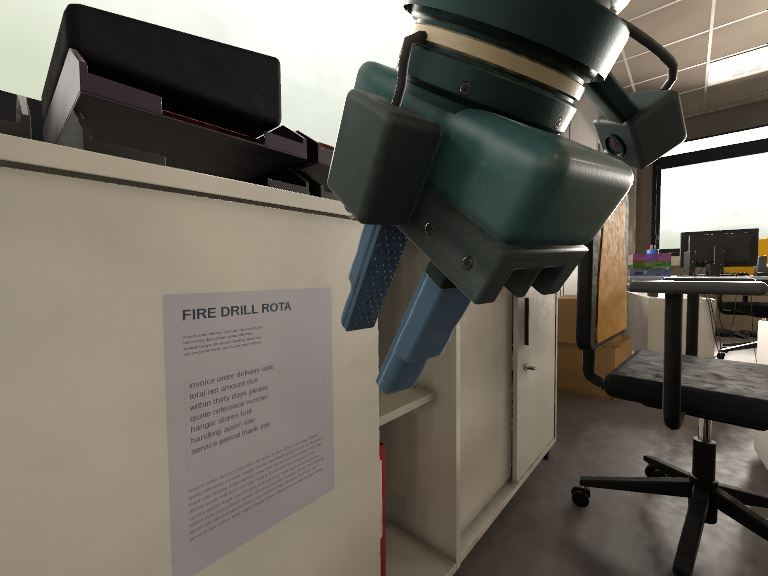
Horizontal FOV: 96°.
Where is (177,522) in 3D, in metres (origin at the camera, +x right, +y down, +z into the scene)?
(-0.212, 0.241, 0.354)

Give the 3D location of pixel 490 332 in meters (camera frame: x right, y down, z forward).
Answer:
(0.318, 0.133, 1.027)

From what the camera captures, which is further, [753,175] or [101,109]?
[753,175]

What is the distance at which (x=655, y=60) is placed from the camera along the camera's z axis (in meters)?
3.330

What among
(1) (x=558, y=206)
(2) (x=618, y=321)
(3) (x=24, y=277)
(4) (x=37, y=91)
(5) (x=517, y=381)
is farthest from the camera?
(2) (x=618, y=321)

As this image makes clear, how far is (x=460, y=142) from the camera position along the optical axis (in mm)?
103

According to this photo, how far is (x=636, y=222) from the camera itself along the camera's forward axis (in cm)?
499.3

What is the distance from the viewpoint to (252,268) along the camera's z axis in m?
0.410

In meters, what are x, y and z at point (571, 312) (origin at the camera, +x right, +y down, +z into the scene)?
(1.219, 0.159, 2.239)

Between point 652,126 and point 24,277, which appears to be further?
point 24,277

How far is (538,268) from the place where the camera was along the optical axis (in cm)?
11.0

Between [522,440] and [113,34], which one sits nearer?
[113,34]

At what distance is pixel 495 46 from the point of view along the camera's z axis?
0.092m

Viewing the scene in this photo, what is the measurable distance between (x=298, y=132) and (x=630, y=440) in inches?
76.28

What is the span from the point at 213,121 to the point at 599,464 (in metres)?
1.757

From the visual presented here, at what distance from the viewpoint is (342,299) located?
517mm

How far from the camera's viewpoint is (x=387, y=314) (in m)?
0.899

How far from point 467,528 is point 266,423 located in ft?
2.612

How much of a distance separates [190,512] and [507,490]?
1032mm

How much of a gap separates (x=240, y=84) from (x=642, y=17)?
12.241ft

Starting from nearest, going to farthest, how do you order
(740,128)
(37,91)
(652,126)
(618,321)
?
1. (652,126)
2. (37,91)
3. (618,321)
4. (740,128)

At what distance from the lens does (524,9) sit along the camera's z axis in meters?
0.084

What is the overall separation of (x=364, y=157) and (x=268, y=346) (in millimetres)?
365
